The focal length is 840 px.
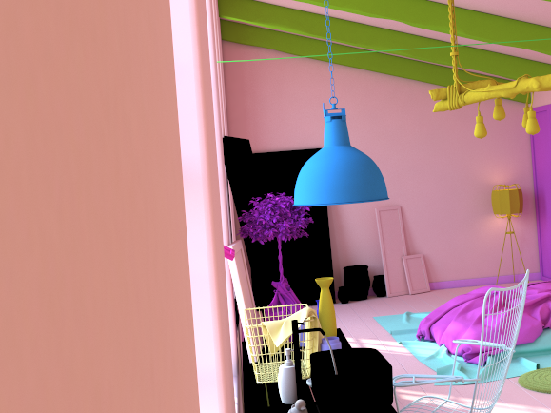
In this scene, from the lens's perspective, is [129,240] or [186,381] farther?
[186,381]

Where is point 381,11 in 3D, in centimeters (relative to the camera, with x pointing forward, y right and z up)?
(851, 108, 199)

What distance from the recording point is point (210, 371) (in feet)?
7.99

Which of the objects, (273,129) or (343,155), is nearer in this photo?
(343,155)

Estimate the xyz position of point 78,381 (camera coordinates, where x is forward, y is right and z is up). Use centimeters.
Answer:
(37, -8, -7)

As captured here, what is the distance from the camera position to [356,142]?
12.3 meters

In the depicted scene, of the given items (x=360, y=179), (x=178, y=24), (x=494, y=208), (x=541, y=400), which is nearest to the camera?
(x=178, y=24)

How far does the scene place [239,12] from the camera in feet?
33.6

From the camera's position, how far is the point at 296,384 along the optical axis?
3.91 metres

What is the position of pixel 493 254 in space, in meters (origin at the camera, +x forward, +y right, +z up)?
(12.40, 3.25, -0.72)

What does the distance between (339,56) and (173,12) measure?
389 inches

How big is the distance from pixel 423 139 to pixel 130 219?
471 inches

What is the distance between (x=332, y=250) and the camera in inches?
484

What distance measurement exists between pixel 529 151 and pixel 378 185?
862 cm

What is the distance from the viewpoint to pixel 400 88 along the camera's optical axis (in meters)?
12.3

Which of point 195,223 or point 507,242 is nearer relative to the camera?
point 195,223

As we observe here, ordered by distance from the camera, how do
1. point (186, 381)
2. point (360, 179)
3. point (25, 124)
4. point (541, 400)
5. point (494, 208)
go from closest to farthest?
point (25, 124)
point (186, 381)
point (360, 179)
point (541, 400)
point (494, 208)

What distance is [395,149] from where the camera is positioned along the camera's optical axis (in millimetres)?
12277

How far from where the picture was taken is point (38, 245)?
318 millimetres

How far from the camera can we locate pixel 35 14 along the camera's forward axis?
0.34 meters

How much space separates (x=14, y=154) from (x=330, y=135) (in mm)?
4253

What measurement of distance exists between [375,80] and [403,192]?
1699 millimetres

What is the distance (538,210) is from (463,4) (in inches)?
193
